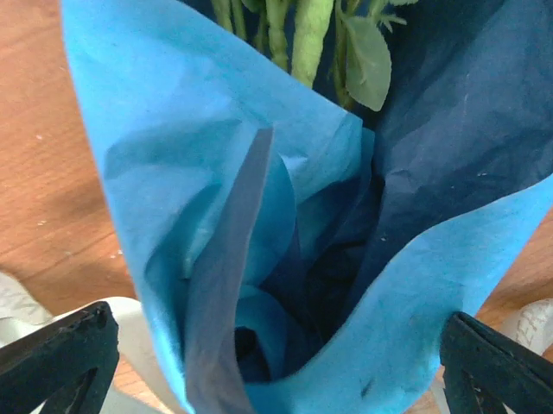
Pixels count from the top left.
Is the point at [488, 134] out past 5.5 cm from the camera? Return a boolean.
true
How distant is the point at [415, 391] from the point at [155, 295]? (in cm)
My estimate is 7.7 cm.
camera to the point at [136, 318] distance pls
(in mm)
I'd estimate 160 mm.
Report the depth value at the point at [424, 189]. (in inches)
Roughly 3.8 in from the viewpoint.
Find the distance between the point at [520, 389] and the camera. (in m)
About 0.062 m from the camera.
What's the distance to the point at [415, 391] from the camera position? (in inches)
It's about 3.7 in away.
